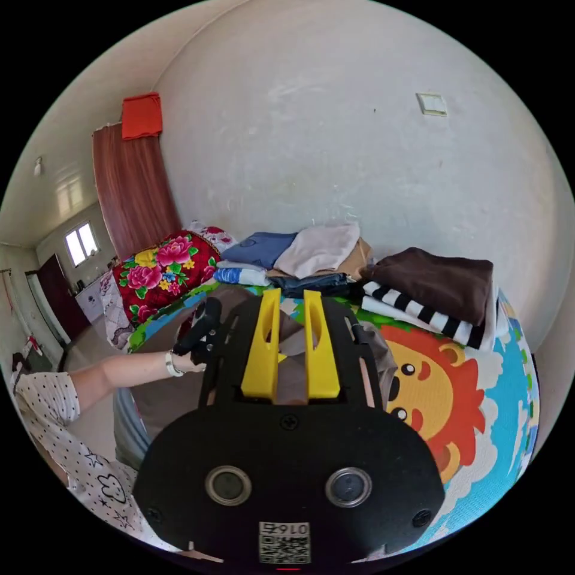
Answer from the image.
Relative to the camera, the point at [433, 304] sits at a depth of 35 cm.
The point at [185, 180] is farther from the camera than the point at [348, 192] by 53 cm.
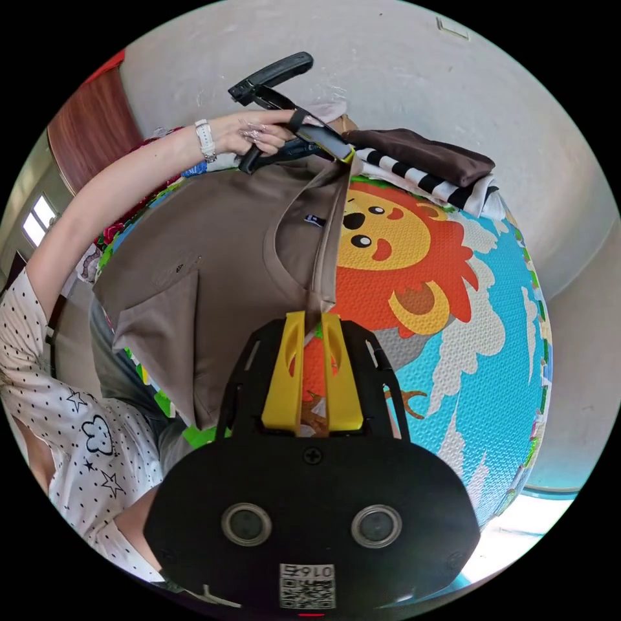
Relative to the camera, the point at [433, 446] sits at a depth of 15 cm.
The point at [444, 214] is farther from the camera than the point at [429, 427] by 16 cm.
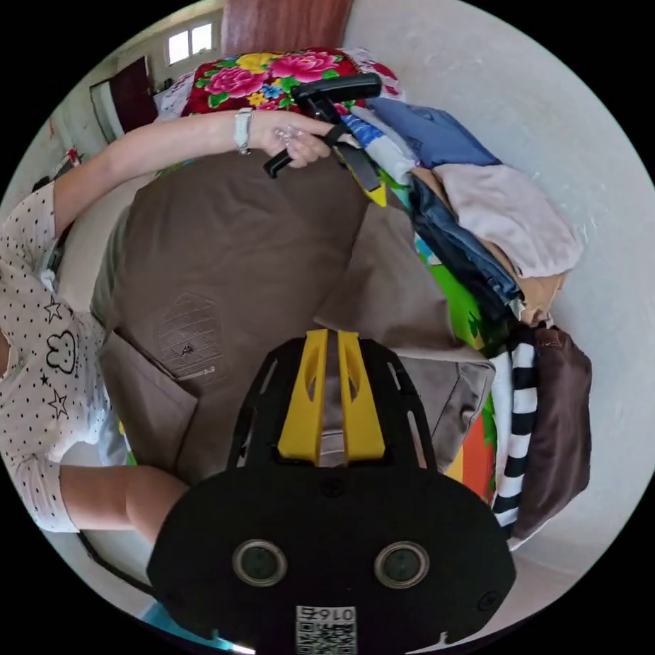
Relative to the camera, the point at [245, 349] sits at a depth of 27 cm.
The point at [244, 281] is farther from the camera than the point at [310, 426] by 24 cm.
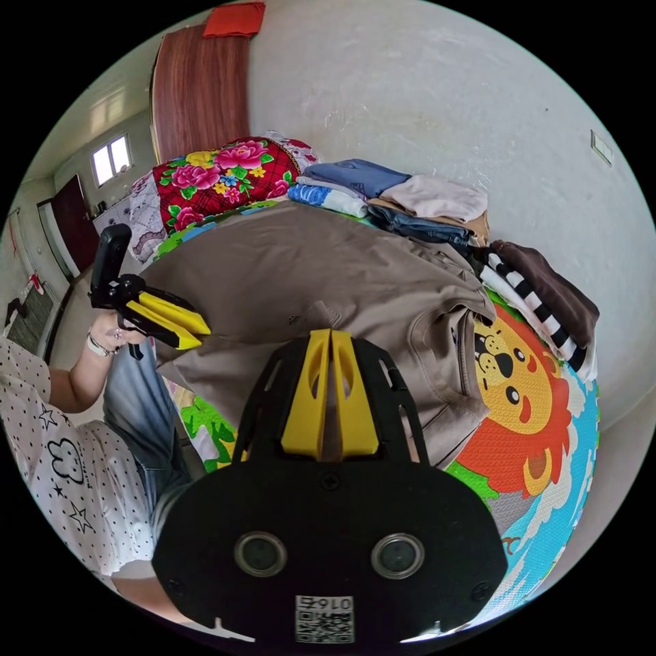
Relative to the camera, the point at [495, 419] sits at a depth of 21 cm.
